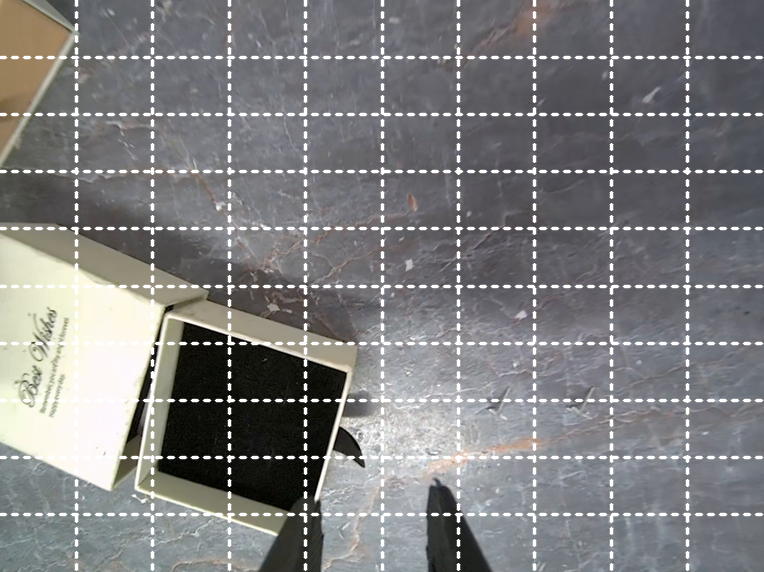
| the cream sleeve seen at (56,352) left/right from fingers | 12 centimetres left |
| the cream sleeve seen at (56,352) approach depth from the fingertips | 7 centimetres |
